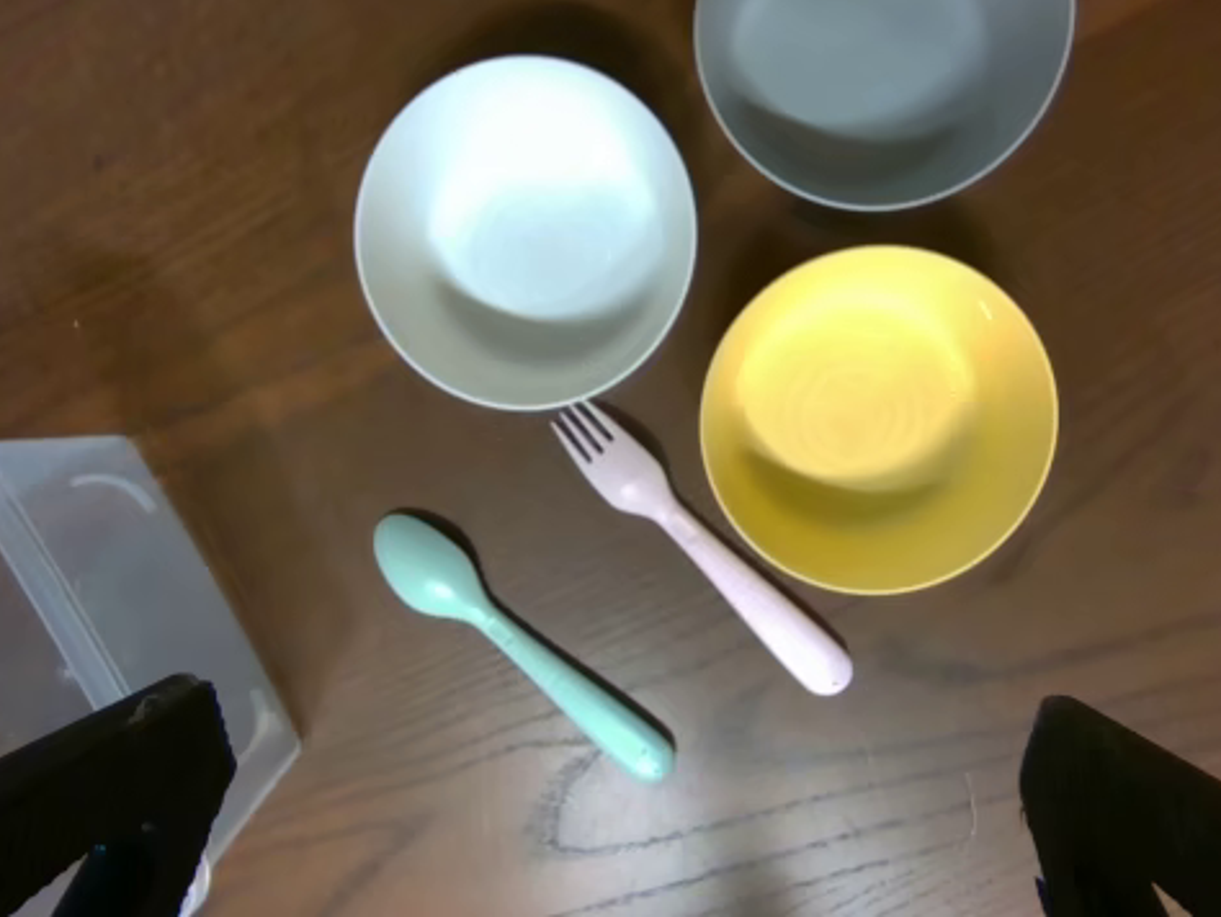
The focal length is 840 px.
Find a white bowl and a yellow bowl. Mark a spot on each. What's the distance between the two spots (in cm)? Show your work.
White bowl: at (526, 199), depth ≈ 32.9 cm
Yellow bowl: at (882, 379), depth ≈ 32.4 cm
Gap in the image plane ≈ 15.6 cm
Depth gap = 32.9 - 32.4 = 0.5 cm
Total distance = √(gap in the image plane² + depth gap²) = √(15.6² + 0.5²) = 15.6 cm
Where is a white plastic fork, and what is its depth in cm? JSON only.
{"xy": [611, 457], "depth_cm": 33.3}
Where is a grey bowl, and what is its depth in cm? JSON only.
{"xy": [882, 88], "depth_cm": 31.0}
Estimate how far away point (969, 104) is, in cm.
30.2
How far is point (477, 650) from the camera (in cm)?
35.7
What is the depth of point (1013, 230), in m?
0.313
